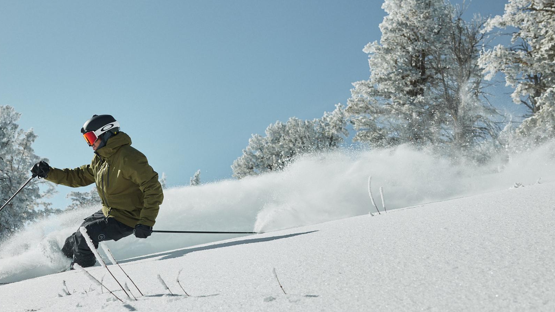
how far is it the skier seen at x=113, y=188 to the black ski pants seen at x=96, y=235
Answer:
Roughly 0.35 m in a straight line.
